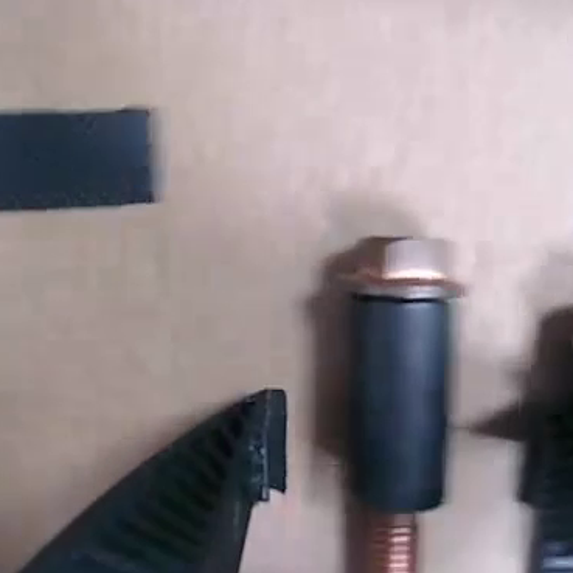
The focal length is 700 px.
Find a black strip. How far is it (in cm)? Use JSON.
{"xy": [20, 157], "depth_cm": 12.8}
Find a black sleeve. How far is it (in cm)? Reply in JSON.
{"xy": [399, 395], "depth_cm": 11.9}
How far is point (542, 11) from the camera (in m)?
0.12
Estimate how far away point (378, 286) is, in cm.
11.8
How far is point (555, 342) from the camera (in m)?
0.13
